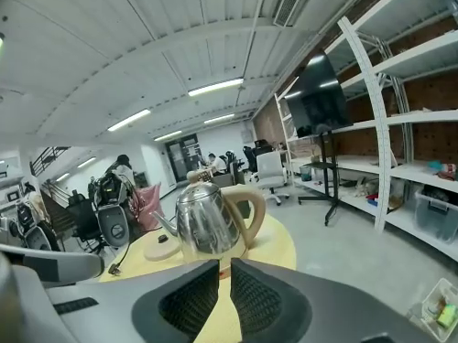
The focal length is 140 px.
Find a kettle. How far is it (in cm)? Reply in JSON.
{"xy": [210, 230], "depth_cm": 25.7}
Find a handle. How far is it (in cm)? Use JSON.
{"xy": [236, 193], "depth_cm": 28.8}
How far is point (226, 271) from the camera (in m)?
0.258
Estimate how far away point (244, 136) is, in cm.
530.4
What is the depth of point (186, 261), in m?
0.288
